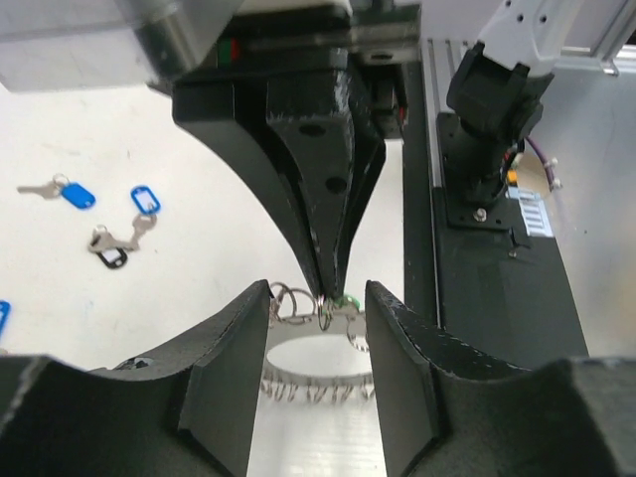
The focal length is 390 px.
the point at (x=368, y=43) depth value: 4 inches
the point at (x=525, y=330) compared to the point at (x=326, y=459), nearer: the point at (x=326, y=459)
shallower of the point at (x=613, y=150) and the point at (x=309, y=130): the point at (x=309, y=130)
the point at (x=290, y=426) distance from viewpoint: 12 inches
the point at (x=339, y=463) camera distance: 12 inches
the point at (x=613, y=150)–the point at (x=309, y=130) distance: 22 inches
